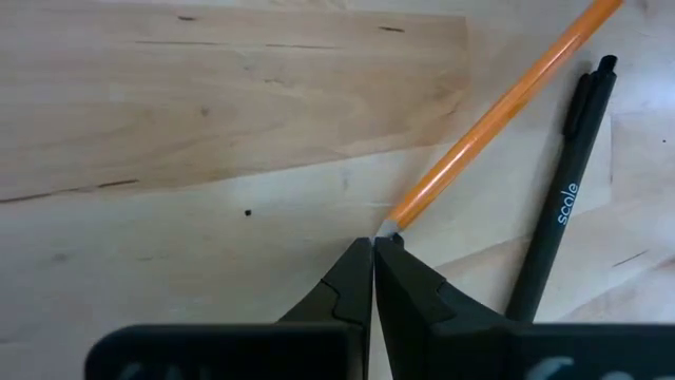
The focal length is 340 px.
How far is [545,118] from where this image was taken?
0.441ft

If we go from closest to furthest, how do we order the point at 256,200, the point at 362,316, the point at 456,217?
the point at 362,316 → the point at 256,200 → the point at 456,217

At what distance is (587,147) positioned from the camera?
5.46 inches

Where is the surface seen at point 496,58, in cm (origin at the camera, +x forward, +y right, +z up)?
(12.0, 5.5, 4.8)

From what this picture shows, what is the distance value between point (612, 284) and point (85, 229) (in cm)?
21.9

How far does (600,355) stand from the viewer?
3.5cm

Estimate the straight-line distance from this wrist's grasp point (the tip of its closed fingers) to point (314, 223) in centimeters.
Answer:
2.3

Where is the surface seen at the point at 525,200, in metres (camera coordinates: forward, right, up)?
(0.134, 0.073, -0.002)

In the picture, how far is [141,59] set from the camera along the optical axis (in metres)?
0.08

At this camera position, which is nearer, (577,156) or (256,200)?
(256,200)

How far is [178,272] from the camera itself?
8.7cm

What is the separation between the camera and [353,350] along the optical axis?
0.116 ft

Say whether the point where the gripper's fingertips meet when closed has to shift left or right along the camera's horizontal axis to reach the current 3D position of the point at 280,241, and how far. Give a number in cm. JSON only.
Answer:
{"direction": "left", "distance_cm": 2.7}

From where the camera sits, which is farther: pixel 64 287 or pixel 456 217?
pixel 456 217

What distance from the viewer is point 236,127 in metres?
0.09

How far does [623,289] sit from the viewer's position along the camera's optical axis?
175 mm

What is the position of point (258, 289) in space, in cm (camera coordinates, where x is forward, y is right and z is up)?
(9.6, -2.3, -2.7)

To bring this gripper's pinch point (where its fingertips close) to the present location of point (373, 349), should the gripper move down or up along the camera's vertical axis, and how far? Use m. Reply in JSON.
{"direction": "down", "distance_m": 0.034}

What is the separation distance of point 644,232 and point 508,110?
0.433 ft

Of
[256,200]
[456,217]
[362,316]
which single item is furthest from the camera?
[456,217]

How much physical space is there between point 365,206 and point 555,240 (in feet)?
0.28

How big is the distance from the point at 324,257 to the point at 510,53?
9.8 cm

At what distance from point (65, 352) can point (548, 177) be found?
167mm

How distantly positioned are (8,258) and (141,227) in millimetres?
26

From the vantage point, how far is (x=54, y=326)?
7.7 centimetres

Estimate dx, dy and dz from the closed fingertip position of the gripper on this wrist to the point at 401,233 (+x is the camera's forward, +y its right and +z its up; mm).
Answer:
(2, 10, 6)

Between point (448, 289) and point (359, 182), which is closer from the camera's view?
point (448, 289)
